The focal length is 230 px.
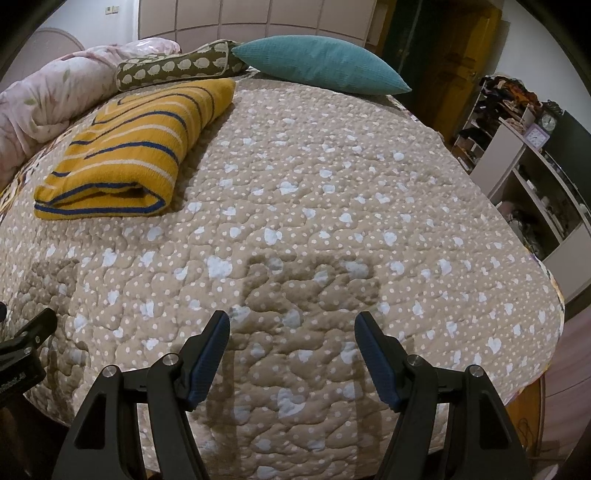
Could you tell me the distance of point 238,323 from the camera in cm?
13.0

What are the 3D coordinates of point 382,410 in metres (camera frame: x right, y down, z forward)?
(0.056, 0.097, 0.108)

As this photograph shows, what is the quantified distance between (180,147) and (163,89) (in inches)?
5.61

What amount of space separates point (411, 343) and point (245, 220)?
0.503 ft

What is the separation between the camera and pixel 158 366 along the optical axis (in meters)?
0.065

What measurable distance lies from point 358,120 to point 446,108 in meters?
2.451

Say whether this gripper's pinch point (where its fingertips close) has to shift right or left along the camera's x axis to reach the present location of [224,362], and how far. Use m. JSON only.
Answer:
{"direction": "left", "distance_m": 0.040}

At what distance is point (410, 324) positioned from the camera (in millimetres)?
141

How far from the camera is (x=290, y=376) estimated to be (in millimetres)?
117

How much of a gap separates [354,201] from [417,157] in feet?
0.537

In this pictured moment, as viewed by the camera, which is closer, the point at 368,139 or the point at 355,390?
the point at 355,390

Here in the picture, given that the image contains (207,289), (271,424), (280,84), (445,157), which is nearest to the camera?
(271,424)

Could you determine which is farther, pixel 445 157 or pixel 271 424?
pixel 445 157

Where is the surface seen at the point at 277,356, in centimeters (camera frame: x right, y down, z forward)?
(-0.9, 6.0, 12.3)

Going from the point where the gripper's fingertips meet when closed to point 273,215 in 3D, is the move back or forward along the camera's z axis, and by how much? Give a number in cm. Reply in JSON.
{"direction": "forward", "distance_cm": 4.9}

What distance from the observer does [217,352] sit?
3.58 inches

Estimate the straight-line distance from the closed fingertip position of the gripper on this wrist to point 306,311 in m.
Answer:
0.013

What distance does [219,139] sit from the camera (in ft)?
0.792

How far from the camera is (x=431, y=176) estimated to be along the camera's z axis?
25.2cm

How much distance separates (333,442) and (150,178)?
214 mm

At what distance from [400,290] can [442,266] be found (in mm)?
59

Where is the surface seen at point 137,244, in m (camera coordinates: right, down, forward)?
(-0.120, -0.007, 0.146)

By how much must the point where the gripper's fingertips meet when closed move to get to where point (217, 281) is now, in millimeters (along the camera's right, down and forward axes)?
(-49, -19, 12)

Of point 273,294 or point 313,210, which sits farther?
point 313,210

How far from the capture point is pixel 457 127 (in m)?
1.552

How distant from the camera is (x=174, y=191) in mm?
183

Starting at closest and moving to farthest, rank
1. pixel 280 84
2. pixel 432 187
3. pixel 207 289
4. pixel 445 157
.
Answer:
1. pixel 207 289
2. pixel 432 187
3. pixel 445 157
4. pixel 280 84
